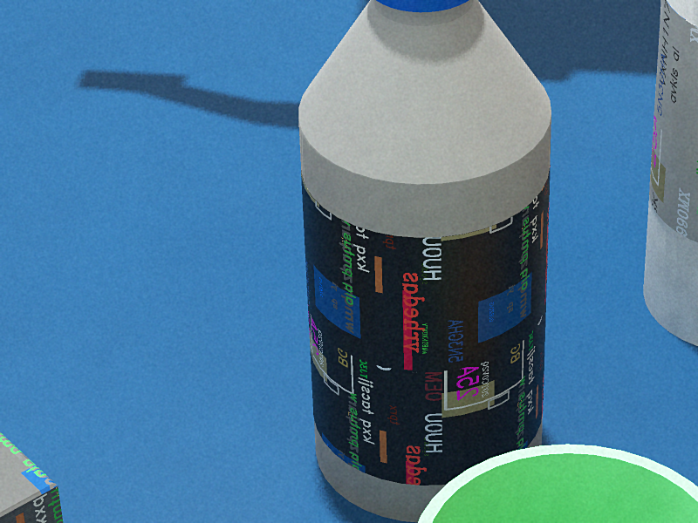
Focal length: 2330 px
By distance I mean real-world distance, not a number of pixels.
measured distance the point at 560,259 to the point at 308,201:
16.2 cm
distance from camera to the point at 560,259:
76.8 cm
the point at 678,309 distance from the point at 451,308:
12.9 cm
